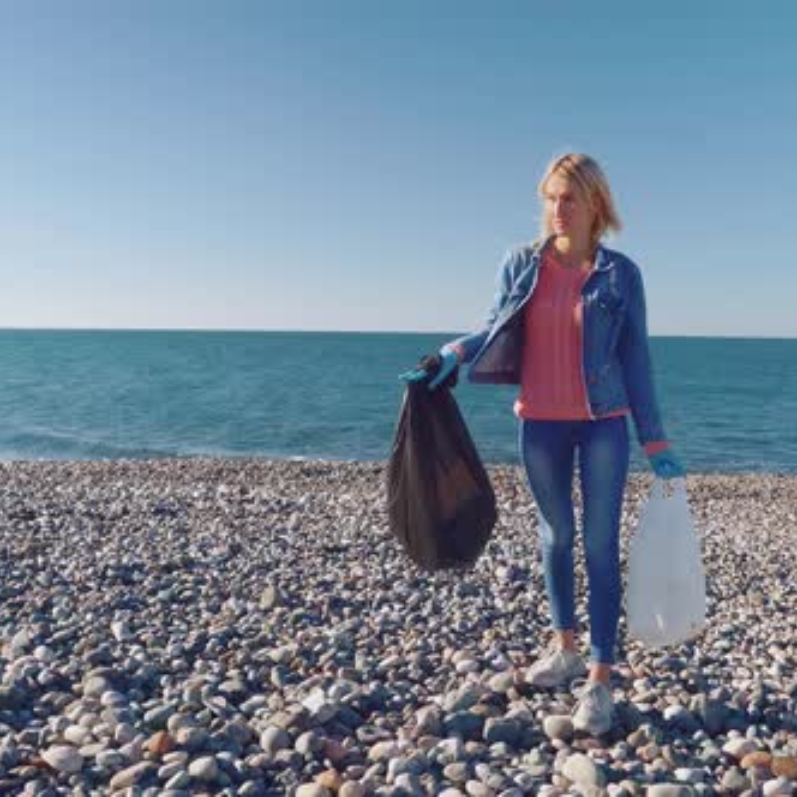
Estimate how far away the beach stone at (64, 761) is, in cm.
335.9
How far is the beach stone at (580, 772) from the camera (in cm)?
335.7
